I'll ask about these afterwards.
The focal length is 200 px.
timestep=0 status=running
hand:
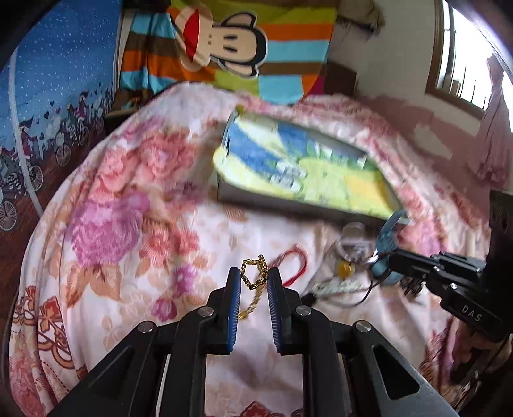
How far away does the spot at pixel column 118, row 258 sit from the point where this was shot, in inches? 6.2 in
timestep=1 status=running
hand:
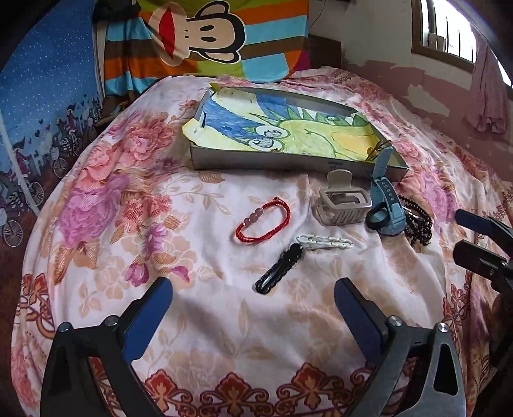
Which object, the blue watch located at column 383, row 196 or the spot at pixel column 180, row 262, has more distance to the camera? the blue watch located at column 383, row 196
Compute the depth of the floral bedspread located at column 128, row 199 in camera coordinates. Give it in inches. 6.8 in
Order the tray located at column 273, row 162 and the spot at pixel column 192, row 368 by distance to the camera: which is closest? the spot at pixel column 192, row 368
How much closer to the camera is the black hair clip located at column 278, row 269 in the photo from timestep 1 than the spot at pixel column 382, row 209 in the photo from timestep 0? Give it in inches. 6.6 in
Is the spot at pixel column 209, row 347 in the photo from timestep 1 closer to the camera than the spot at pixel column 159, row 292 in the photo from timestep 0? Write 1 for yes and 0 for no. 1
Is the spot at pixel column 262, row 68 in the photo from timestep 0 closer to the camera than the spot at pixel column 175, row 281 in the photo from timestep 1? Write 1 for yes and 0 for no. 0
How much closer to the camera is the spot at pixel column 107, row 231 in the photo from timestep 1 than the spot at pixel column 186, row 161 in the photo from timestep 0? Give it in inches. 5.3 in
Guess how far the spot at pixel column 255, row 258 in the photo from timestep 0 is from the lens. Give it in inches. 8.0 in
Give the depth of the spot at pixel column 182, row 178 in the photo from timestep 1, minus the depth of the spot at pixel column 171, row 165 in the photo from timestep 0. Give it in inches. -2.8 in
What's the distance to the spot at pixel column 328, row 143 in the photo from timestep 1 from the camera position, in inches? 12.1 in
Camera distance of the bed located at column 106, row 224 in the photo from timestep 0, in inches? 7.4 in
